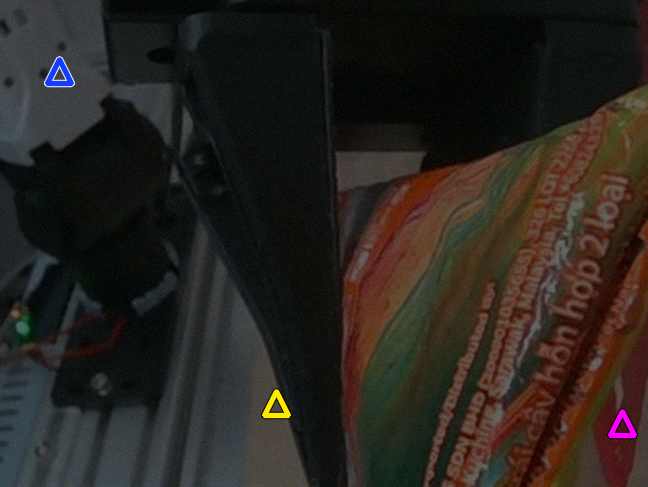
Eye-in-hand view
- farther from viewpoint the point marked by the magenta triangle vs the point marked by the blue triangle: point marked by the blue triangle
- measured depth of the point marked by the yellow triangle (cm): 49.6
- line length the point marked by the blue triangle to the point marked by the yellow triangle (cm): 22.3
